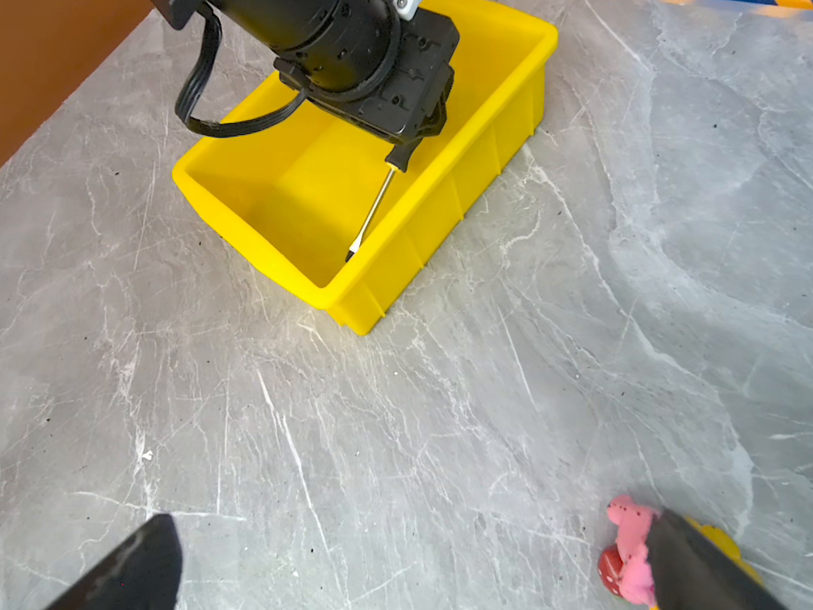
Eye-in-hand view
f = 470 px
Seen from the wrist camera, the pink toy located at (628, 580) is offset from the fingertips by 94 millimeters to the right.
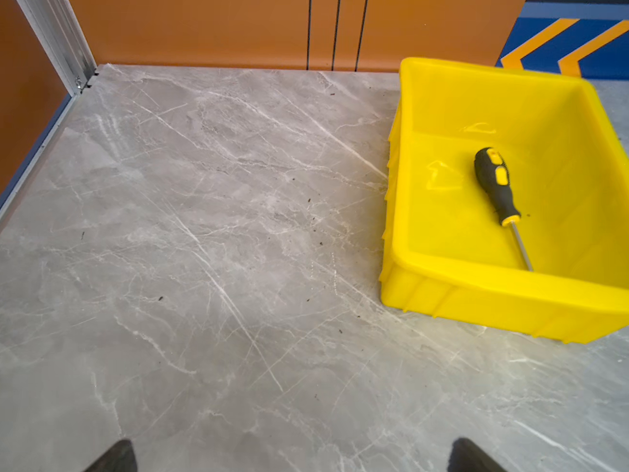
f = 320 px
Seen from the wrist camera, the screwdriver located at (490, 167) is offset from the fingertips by 194 millimeters to the right.
